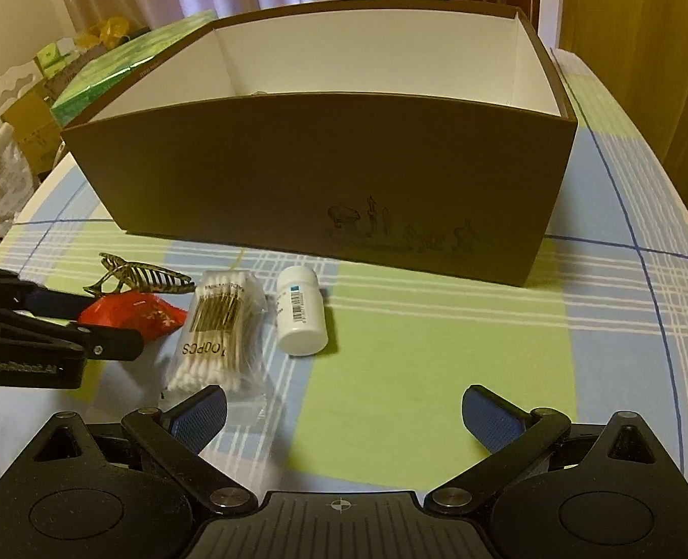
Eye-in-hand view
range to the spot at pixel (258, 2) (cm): 111.3
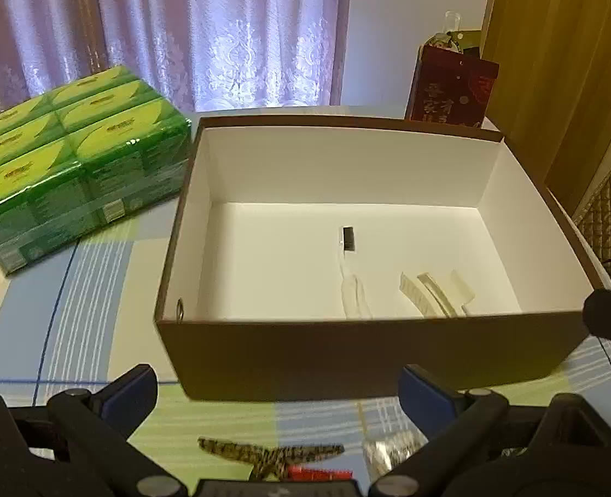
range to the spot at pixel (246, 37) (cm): 125.1
